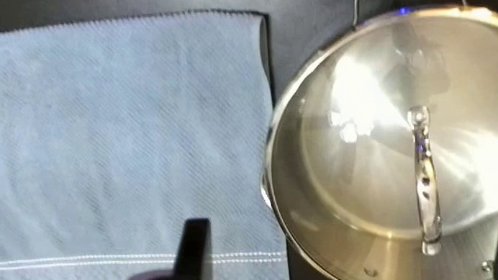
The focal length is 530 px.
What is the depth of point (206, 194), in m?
0.579
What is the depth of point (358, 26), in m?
0.373
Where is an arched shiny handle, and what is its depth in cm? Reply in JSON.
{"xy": [424, 178], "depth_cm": 35.9}
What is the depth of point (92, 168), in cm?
59.9
